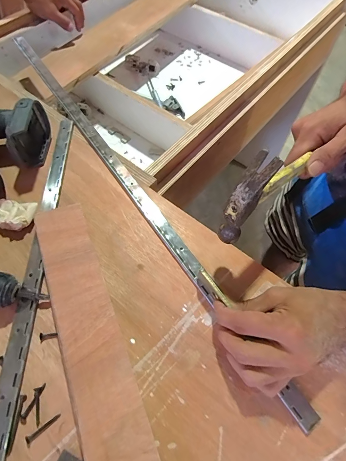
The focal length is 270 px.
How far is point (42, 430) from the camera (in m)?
0.261
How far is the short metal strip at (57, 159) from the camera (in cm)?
42.1
